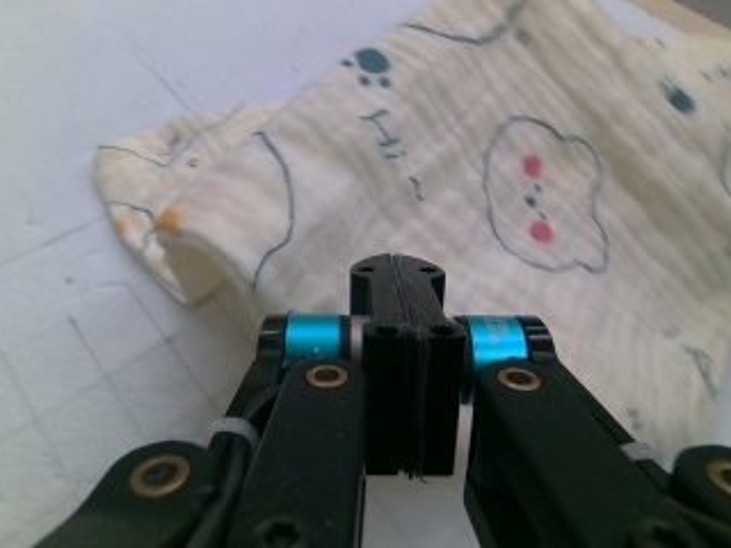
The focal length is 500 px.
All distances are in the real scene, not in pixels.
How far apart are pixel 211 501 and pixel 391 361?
3.6 cm

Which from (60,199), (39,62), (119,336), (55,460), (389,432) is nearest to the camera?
(389,432)

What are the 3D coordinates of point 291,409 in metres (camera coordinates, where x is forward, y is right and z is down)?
(0.064, -0.010, 0.018)

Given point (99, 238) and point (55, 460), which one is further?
point (99, 238)

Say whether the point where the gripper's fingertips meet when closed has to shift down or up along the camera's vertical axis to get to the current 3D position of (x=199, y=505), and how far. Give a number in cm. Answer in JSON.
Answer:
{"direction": "down", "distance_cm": 1.7}

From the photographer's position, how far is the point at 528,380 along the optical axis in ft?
0.24

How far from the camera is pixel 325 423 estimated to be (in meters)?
0.06

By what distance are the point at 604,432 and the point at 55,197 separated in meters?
0.18

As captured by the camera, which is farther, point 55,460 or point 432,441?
point 55,460

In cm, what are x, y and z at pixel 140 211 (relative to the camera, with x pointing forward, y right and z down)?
(17.6, -8.1, -2.3)

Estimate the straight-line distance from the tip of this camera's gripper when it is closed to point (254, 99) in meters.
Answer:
0.15

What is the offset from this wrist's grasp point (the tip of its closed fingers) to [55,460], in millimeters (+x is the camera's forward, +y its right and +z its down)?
(11, -85, 41)

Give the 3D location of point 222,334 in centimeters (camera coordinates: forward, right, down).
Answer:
(15.4, -4.5, 1.9)

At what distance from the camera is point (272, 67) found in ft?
0.80

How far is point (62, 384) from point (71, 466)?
0.078 ft

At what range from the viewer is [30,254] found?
0.16 m

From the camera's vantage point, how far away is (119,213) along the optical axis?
174mm

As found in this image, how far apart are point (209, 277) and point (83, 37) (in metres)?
0.16

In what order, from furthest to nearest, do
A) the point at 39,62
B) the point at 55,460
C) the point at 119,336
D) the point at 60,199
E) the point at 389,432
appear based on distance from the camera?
1. the point at 39,62
2. the point at 60,199
3. the point at 119,336
4. the point at 55,460
5. the point at 389,432

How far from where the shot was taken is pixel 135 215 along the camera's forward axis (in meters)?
0.17

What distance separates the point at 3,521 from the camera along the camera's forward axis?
4.52 inches

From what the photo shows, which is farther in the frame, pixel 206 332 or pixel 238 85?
pixel 238 85

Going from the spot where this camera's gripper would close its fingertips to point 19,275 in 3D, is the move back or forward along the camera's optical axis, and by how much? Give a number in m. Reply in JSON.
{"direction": "forward", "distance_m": 0.039}

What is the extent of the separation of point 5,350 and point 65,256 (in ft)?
0.12

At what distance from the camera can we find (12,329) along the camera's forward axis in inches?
5.58

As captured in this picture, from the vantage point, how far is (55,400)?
0.436 feet

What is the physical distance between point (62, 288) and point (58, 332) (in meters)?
0.02
